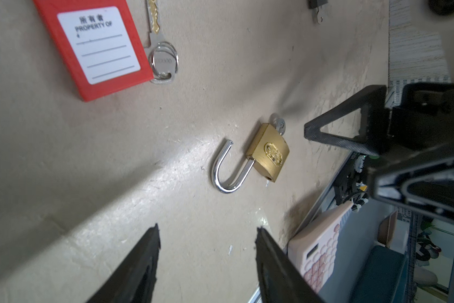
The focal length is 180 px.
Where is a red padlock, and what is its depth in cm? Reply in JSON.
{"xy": [87, 18], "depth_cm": 8.6}
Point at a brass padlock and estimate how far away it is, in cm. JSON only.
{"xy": [268, 150], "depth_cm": 18.8}
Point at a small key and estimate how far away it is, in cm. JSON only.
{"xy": [161, 52], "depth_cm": 12.4}
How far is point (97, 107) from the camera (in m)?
0.11
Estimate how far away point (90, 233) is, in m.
0.11
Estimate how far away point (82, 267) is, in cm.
11.3
